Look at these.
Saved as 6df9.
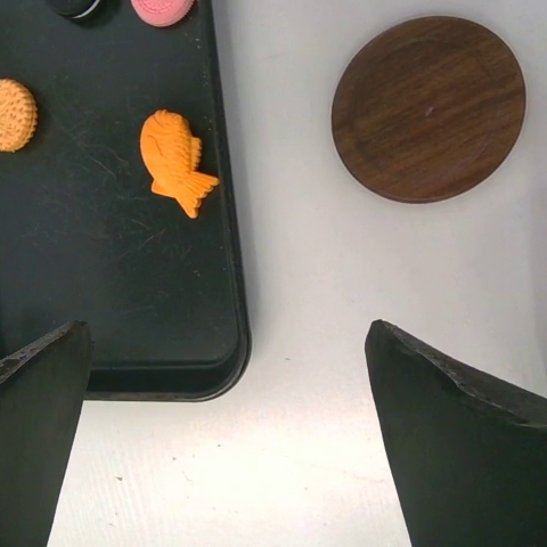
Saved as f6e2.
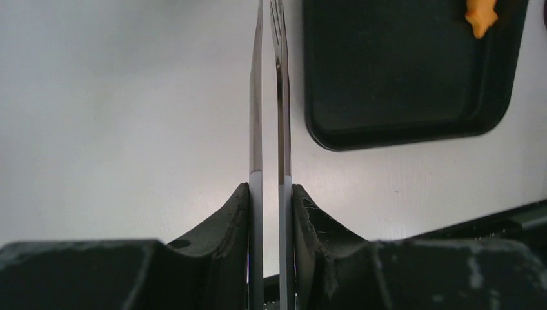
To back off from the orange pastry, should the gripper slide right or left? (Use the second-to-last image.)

Right.

